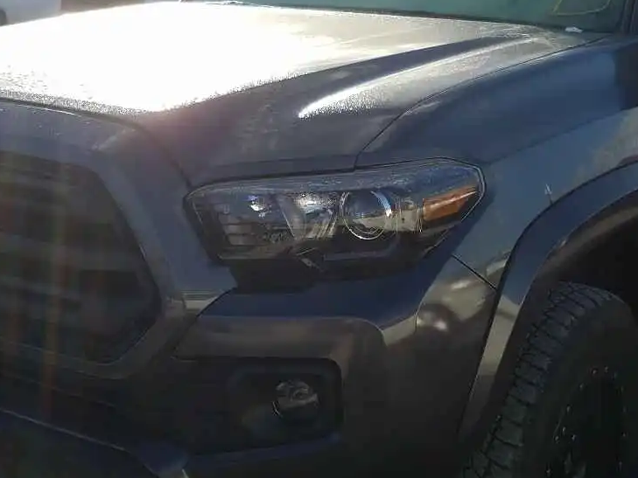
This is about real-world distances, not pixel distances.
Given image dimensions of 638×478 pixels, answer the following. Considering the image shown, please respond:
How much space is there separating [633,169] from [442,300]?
0.79 m

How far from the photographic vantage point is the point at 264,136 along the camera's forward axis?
6.84ft

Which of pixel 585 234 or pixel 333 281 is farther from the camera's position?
pixel 585 234

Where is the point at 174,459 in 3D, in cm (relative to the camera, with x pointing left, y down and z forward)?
(26, 40, 201)

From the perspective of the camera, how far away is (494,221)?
2.12m

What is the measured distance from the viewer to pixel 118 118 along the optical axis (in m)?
2.10

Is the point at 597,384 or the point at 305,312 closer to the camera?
the point at 305,312

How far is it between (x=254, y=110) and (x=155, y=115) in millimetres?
196

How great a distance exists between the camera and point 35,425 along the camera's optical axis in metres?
2.16

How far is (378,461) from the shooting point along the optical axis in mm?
2023

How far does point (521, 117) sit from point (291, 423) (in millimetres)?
828

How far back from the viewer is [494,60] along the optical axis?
2541mm

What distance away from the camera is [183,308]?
6.53ft

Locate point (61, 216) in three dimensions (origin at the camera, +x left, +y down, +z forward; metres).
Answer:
(0.49, -0.04, 2.12)

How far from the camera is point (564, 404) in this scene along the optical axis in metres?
2.32

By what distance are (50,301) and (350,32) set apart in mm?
1165

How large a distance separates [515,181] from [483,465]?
23.1 inches

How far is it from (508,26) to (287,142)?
3.74 ft

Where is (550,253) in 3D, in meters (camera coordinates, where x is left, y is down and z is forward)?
(-0.48, 0.03, 2.22)

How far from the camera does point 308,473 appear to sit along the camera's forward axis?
1989 mm

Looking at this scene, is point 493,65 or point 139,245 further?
point 493,65
